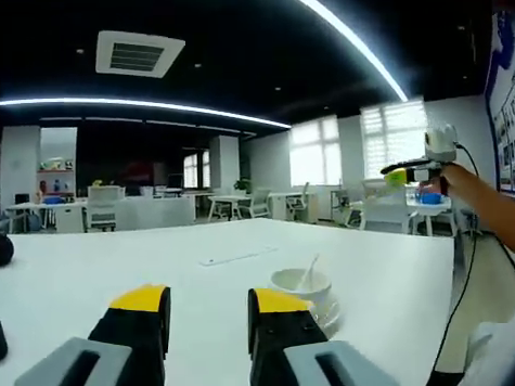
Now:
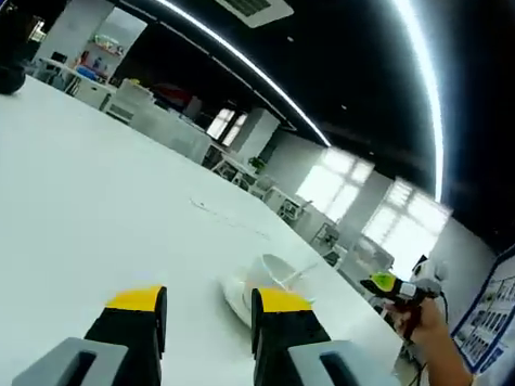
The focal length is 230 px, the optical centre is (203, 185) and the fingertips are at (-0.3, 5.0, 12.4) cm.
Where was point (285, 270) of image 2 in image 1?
[296, 275]
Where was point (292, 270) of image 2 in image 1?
[302, 271]
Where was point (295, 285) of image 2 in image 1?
[311, 278]
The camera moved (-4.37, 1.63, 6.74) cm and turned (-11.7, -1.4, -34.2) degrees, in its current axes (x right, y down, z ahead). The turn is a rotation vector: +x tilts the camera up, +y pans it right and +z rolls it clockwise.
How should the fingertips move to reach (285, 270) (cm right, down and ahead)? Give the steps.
Match in image 1: (296, 275)
Lens distortion: too large to triangulate
Depth ≈ 30.2 cm
Right of the camera ≈ 11.9 cm
Down from the camera ≈ 12.4 cm
Offset = (right, down, depth) − fingertips = (11.9, 12.4, 30.2) − (-0.3, 5.0, 12.4) = (12.2, 7.4, 17.8) cm
Between the fingers? no
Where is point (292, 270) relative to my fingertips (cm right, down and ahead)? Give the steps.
Match in image 1: (302, 271)
Lens distortion: too large to triangulate
Depth ≈ 30.3 cm
Right of the camera ≈ 13.0 cm
Down from the camera ≈ 12.5 cm
Offset = (right, down, depth) − fingertips = (13.0, 12.5, 30.3) − (-0.3, 5.0, 12.4) = (13.3, 7.5, 17.9) cm
Between the fingers? no
